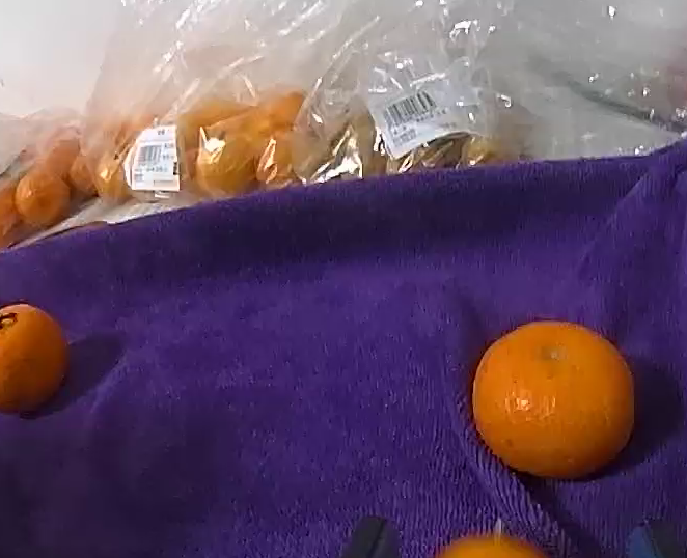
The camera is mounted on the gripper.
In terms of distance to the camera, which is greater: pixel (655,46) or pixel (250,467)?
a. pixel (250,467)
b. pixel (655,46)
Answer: b.
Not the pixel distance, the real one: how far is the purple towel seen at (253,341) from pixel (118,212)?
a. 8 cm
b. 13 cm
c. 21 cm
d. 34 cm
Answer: c.
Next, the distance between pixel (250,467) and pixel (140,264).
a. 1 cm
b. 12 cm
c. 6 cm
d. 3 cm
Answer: b.
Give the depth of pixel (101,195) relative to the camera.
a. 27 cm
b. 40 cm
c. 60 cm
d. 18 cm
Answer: b.
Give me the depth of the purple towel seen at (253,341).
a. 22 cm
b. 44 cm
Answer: a.
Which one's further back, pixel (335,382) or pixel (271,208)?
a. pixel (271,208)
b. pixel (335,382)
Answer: a.
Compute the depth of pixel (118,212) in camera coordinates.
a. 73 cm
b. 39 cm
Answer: b.
